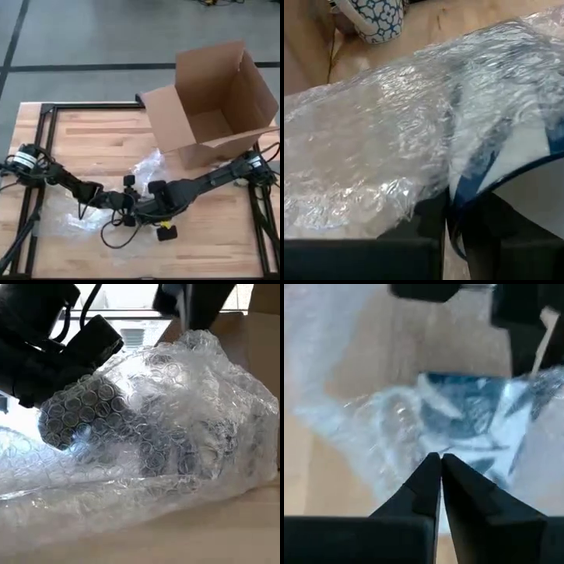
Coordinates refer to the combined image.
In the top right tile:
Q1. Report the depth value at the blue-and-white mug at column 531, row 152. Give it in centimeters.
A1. 7.6cm.

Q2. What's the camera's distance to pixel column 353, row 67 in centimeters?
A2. 29.5cm.

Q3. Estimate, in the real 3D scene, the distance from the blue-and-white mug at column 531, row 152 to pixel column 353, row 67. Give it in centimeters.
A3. 26.2cm.

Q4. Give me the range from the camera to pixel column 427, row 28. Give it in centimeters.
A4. 32.0cm.

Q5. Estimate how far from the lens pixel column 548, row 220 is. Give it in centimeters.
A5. 12.1cm.

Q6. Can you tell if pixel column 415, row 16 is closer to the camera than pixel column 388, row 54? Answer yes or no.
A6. No.

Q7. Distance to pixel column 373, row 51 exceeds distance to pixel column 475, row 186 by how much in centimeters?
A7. 22.9cm.

